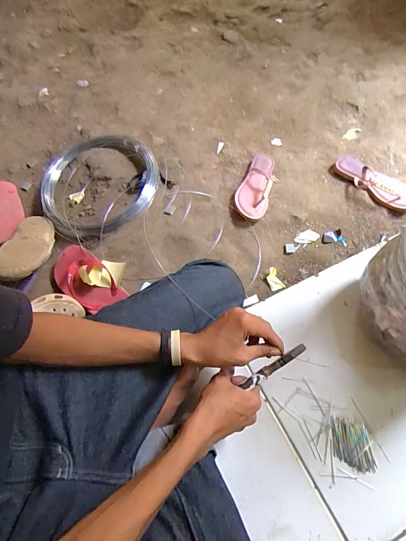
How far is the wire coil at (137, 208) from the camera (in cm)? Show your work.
Edge pixels: (39, 187), (158, 187)
True span ~ 33.7 cm
Span in the image = 158 - 39 = 119 px
Focal length ~ 330 px
Depth = focal length * true span / span in the image = 330 * 33.7 / 119 = 93.5 cm
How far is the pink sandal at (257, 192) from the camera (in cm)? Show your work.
Edge pixels: (268, 155), (245, 219)
True span ~ 18.3 cm
Span in the image = sqrt((268 - 245)**2 + (219 - 155)**2) = 68 px
Depth = focal length * true span / span in the image = 330 * 18.3 / 68 = 88.8 cm
